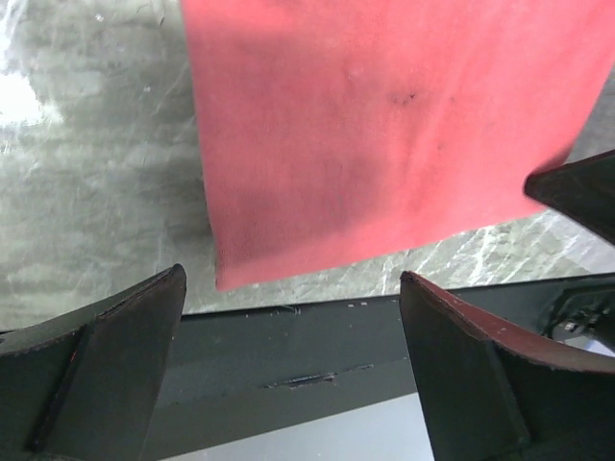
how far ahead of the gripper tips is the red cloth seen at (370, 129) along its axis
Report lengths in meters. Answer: The red cloth seen at (370, 129): 0.083 m.
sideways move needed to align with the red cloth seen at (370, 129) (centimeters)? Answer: 3.8 cm to the right to line up with the red cloth seen at (370, 129).
